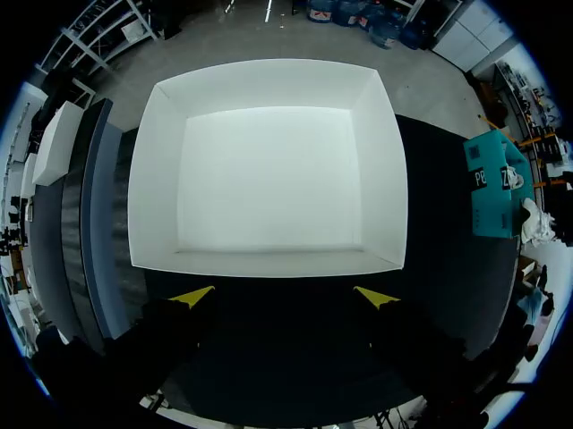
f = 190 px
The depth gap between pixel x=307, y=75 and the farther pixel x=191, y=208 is 9.4 centimetres.
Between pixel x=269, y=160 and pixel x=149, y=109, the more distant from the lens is pixel x=269, y=160.
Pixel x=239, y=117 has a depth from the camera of 34.5 centimetres.
